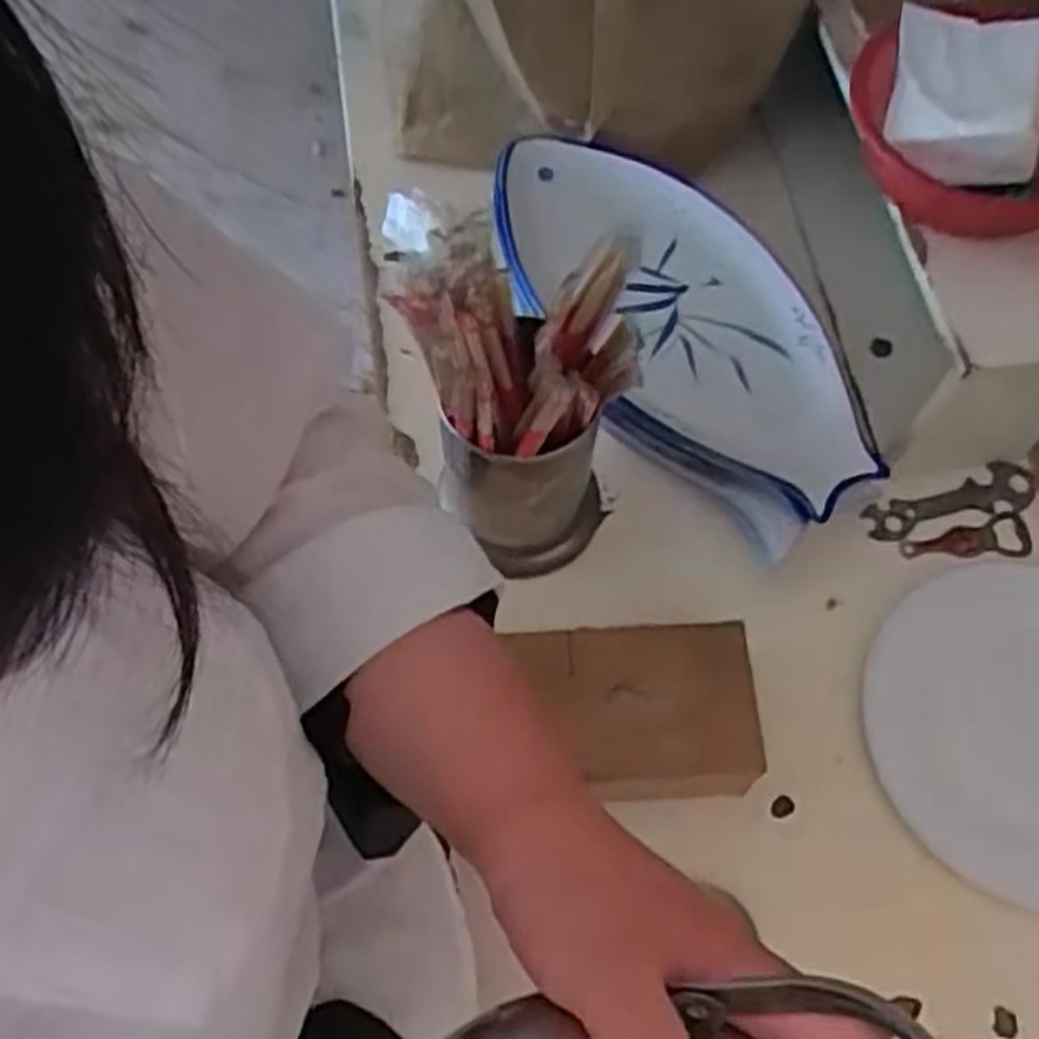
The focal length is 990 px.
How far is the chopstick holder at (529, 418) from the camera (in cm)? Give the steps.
Edge pixels: (490, 228), (492, 562)
Physical size ~ 21.1 cm
Apparent size = sqrt((492 - 490)**2 + (562 - 228)**2) = 334 px
Distance from the camera = focal length * physical size / apparent size = 990 * 21.1 / 334 = 62.5 cm
